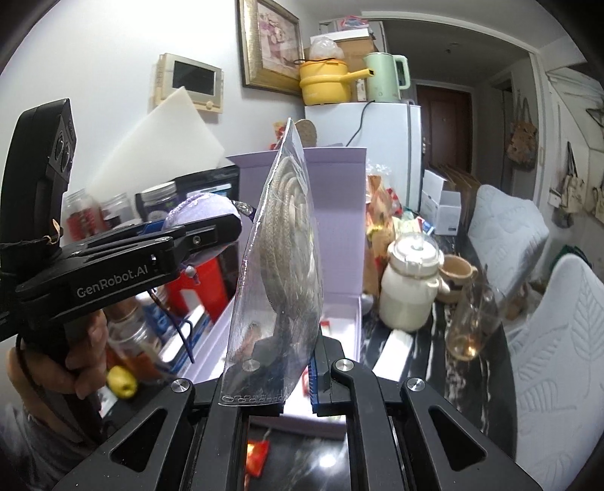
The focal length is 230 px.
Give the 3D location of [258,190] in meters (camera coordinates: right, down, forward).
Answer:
(-0.068, -0.119, 0.394)

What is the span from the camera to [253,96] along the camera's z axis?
0.69m

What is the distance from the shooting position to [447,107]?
2408 millimetres

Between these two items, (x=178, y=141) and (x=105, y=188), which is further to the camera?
(x=178, y=141)

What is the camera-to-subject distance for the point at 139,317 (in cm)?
27.8

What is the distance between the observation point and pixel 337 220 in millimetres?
368

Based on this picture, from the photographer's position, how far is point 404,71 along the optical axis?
667 mm

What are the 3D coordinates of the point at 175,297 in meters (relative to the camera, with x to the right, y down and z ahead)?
(-0.196, 0.063, 0.335)

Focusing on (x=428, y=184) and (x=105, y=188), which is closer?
(x=105, y=188)

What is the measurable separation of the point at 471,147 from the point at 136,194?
3944 mm

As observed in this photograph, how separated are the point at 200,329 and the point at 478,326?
41.1cm

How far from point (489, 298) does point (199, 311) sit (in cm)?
46.0

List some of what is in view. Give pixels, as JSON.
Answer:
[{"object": "rope bag", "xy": [287, 242]}]

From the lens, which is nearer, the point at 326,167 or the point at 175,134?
the point at 326,167

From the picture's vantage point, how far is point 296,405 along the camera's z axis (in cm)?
26.8

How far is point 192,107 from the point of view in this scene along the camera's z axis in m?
0.46

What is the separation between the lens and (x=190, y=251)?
0.371 ft

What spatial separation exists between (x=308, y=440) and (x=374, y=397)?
24.7 cm
